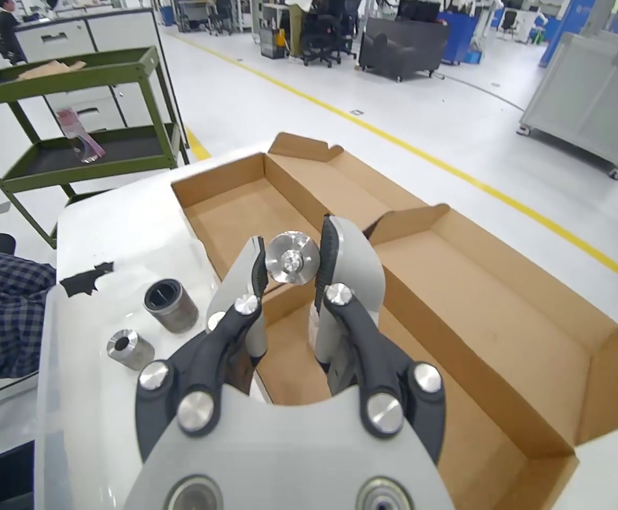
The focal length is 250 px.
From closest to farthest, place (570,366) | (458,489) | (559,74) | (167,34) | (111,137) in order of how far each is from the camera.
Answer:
1. (458,489)
2. (570,366)
3. (111,137)
4. (559,74)
5. (167,34)

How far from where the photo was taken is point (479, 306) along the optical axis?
0.35 meters

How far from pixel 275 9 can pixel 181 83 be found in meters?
1.79

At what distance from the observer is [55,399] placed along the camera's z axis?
238 mm

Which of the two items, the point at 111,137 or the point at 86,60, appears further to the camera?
the point at 111,137

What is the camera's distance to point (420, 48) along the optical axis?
2.68 meters

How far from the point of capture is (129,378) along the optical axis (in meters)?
0.33

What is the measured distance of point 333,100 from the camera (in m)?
2.43

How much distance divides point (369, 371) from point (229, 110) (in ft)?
8.64

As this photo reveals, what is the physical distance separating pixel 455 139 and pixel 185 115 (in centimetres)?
234.3

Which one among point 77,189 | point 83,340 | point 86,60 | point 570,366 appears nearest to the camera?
point 570,366

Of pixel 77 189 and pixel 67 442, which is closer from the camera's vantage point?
pixel 67 442

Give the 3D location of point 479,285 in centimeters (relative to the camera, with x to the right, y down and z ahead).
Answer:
(26.9, 4.8, 39.6)

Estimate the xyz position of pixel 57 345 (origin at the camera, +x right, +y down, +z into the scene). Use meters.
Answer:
(-0.284, 0.103, 0.269)

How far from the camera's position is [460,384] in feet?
1.07

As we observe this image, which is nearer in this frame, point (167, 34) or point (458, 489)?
point (458, 489)

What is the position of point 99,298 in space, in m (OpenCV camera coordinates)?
(-0.291, 0.061, 0.340)

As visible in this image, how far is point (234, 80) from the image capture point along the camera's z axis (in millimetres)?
2757

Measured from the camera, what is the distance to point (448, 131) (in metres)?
2.07

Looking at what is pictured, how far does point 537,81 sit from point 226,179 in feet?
16.09

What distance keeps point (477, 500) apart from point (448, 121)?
267.9 centimetres

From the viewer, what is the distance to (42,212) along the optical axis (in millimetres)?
1307

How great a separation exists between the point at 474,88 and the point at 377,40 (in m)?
1.32
